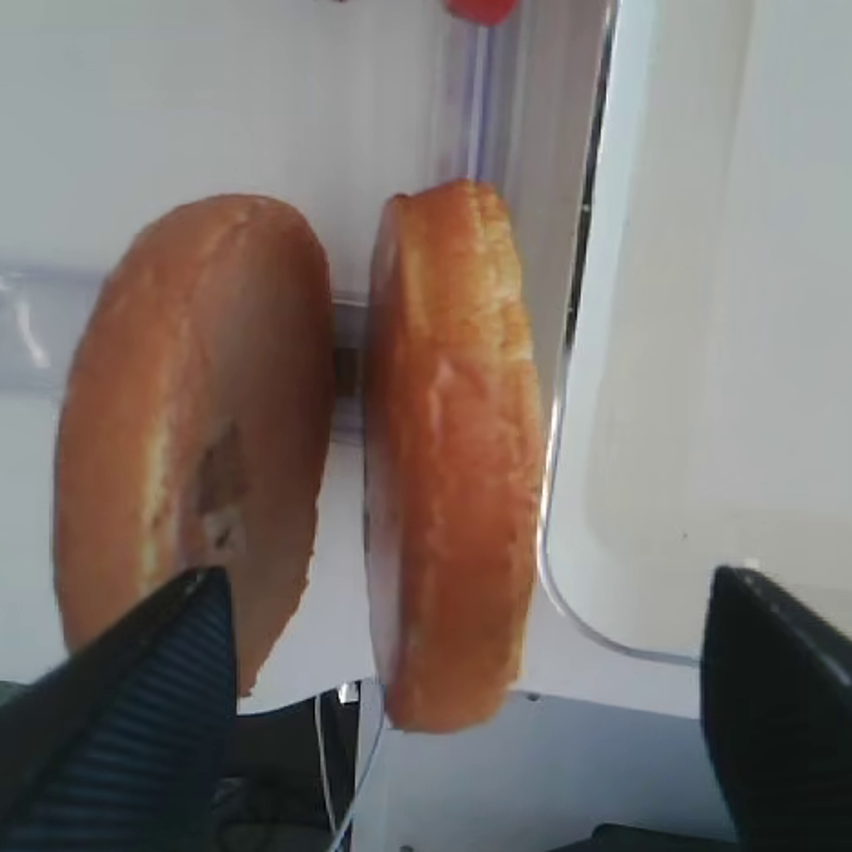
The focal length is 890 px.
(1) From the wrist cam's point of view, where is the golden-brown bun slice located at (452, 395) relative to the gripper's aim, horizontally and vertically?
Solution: left: 0.002 meters, then up: 0.027 meters
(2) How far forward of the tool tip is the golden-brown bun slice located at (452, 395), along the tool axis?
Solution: 0.009 meters
